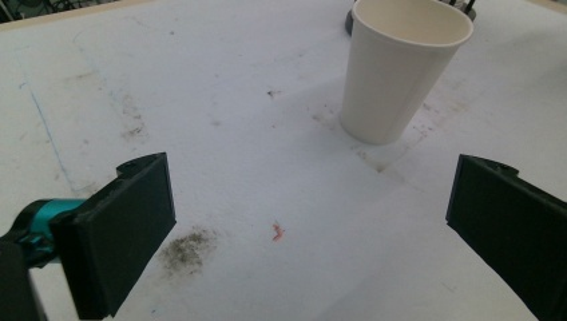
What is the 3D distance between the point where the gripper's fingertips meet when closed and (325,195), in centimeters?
8.9

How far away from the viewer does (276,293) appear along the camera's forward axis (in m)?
0.156

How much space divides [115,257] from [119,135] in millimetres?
184

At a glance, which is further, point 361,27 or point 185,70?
point 185,70

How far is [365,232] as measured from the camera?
183mm

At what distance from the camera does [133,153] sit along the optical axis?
0.212 m

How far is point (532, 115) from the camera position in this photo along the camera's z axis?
272mm

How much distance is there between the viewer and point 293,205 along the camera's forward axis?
0.193 meters

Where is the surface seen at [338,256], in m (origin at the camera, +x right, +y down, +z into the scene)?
(0.033, 0.057, 0.172)

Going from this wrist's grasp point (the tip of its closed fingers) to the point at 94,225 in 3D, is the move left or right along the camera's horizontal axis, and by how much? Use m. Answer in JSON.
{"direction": "left", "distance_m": 0.049}

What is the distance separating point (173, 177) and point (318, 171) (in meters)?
0.103

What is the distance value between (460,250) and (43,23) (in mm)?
457

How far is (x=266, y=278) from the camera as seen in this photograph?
0.161 m

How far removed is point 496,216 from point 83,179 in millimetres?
225

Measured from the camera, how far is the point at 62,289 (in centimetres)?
15.0

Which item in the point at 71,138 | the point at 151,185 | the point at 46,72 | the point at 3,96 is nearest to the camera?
the point at 151,185

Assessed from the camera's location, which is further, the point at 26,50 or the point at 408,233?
the point at 26,50

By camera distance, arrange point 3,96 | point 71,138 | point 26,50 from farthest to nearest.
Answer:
point 26,50
point 3,96
point 71,138

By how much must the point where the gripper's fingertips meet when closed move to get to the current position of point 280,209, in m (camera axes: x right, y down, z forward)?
(-0.012, 0.024, 0.077)

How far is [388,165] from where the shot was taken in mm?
220

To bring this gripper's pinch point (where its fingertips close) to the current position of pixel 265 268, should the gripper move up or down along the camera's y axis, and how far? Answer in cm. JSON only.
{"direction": "down", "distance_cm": 5.4}

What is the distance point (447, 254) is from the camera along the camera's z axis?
0.580ft

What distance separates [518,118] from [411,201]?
0.161 m

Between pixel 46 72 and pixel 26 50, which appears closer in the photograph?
pixel 46 72

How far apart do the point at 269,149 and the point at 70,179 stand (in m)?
0.138

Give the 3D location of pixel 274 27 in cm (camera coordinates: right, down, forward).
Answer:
(-1.1, -16.2, 35.1)

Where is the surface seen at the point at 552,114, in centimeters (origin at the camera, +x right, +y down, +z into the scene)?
(25.7, -4.4, 27.5)
